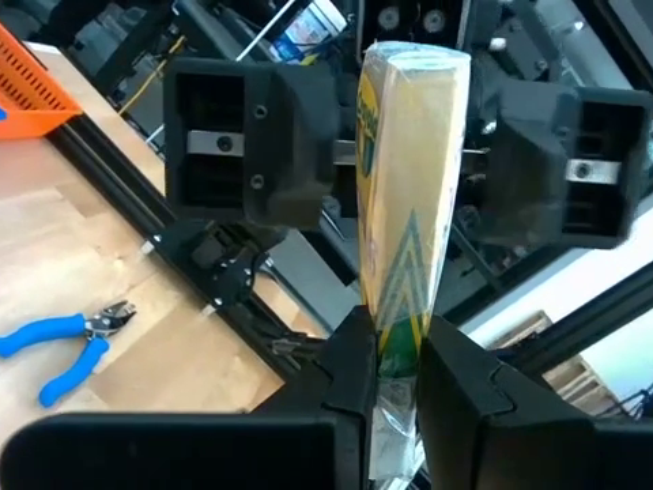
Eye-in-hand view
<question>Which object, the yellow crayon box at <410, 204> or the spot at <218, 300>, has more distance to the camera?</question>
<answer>The spot at <218, 300>, it's more distant.</answer>
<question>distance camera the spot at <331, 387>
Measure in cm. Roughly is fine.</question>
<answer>Somewhere near 7 cm.</answer>
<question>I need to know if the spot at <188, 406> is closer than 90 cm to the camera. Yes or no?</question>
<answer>yes</answer>
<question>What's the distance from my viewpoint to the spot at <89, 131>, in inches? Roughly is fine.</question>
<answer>Somewhere near 23 in.</answer>
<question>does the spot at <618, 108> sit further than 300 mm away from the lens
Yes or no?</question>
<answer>no</answer>
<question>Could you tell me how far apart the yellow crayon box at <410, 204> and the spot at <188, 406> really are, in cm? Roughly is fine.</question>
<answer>They're about 43 cm apart.</answer>
